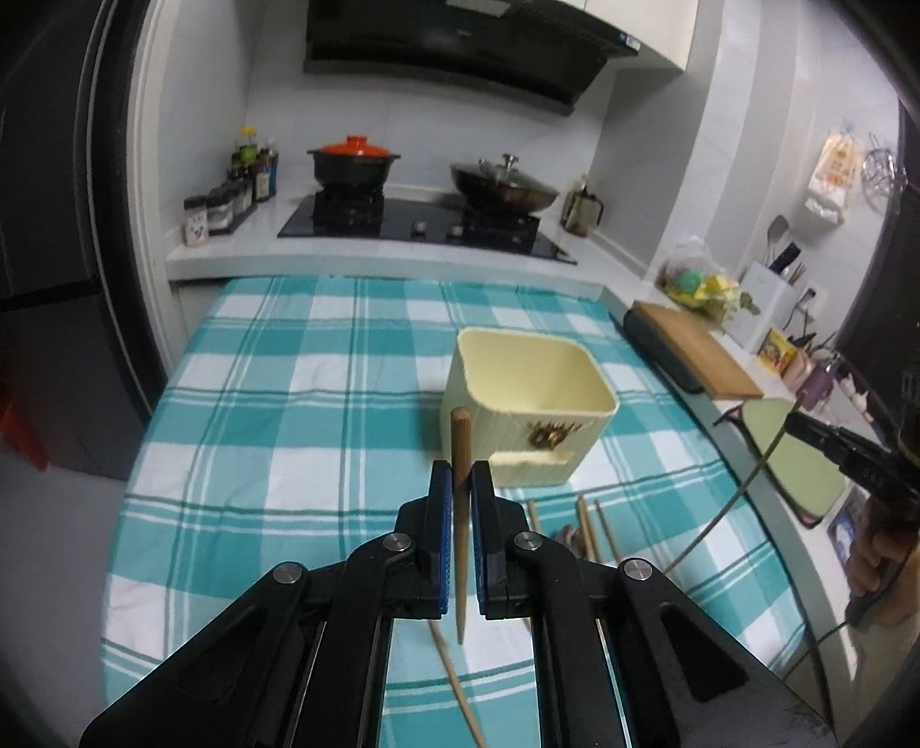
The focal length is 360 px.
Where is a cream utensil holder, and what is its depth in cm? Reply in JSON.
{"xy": [538, 398], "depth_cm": 45.0}
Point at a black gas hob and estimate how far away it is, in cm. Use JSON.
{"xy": [327, 214], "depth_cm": 76.0}
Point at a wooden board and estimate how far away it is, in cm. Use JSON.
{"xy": [720, 375], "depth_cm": 54.5}
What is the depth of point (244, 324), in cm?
50.1
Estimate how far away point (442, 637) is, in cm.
24.4
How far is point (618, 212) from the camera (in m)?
1.01
